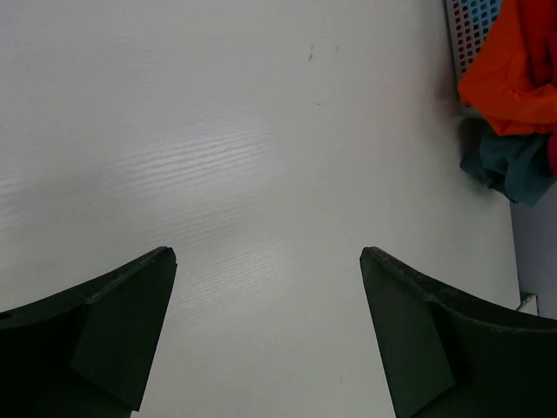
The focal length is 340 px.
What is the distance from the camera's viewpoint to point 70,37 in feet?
0.78

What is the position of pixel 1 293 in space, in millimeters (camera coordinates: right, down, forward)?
(-181, 51, 218)

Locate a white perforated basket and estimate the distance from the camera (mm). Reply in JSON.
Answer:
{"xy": [470, 26], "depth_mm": 482}

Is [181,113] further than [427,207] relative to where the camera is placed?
No

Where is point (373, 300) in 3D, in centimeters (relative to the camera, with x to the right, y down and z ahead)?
(3.6, 3.3, 13.1)

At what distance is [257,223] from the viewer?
33.0 centimetres

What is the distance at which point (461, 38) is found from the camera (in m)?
0.50

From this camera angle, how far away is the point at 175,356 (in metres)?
0.28

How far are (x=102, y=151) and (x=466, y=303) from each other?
0.833 feet

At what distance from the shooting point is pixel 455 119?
1.778 feet

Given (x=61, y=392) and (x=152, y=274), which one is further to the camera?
(x=152, y=274)

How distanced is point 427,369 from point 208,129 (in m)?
0.26

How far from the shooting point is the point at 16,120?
0.22 metres

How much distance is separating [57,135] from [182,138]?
89mm

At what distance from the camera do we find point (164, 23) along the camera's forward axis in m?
0.28

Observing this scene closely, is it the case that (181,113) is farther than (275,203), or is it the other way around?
(275,203)

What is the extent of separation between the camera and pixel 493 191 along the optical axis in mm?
626

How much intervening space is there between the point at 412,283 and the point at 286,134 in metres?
0.27
